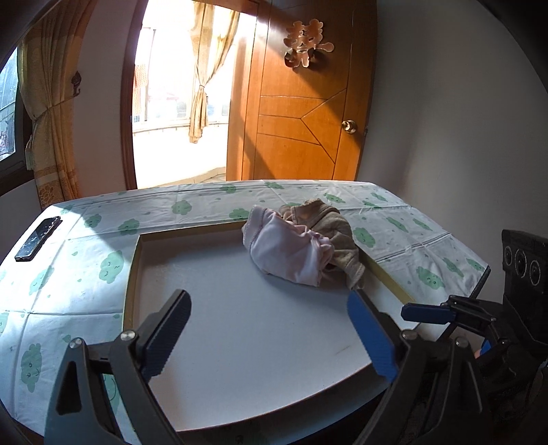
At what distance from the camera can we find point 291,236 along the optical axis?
9.66 inches

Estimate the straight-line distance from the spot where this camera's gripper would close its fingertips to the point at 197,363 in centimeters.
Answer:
10.3

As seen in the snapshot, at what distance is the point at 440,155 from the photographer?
0.649 m

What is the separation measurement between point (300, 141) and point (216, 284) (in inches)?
39.01

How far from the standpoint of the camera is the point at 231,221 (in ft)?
1.234

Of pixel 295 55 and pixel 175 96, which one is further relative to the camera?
pixel 175 96

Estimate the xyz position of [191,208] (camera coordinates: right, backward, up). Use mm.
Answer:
(-157, -404, 54)

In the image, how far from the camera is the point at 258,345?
178mm

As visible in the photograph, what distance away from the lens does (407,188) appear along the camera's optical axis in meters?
0.831

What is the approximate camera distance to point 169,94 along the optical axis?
1996 millimetres

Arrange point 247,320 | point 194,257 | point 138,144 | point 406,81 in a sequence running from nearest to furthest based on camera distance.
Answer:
1. point 247,320
2. point 194,257
3. point 406,81
4. point 138,144

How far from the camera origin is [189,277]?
0.244 meters

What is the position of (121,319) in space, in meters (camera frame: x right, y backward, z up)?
(-0.159, -0.172, -0.092)

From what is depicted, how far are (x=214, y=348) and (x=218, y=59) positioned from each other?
3.186 metres

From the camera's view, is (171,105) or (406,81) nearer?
(406,81)

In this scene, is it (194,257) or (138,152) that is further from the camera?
(138,152)

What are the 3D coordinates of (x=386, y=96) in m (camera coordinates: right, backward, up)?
(0.552, -0.705, 0.647)

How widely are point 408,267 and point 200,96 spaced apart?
2910mm

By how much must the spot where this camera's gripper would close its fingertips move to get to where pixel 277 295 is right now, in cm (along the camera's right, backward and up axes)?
(1.0, -10.6, -3.6)

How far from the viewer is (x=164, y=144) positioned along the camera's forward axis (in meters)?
2.281

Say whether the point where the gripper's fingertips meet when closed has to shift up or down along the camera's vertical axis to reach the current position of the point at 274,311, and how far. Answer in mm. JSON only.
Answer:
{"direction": "down", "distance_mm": 48}

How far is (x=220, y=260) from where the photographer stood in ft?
0.910

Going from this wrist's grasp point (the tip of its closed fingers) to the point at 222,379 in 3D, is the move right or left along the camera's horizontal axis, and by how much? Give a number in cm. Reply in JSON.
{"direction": "left", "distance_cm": 3.9}

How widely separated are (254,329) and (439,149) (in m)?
1.015

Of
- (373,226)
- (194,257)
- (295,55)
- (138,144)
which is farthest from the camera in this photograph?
(138,144)

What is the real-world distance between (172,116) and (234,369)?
2.878m

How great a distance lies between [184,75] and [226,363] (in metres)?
3.008
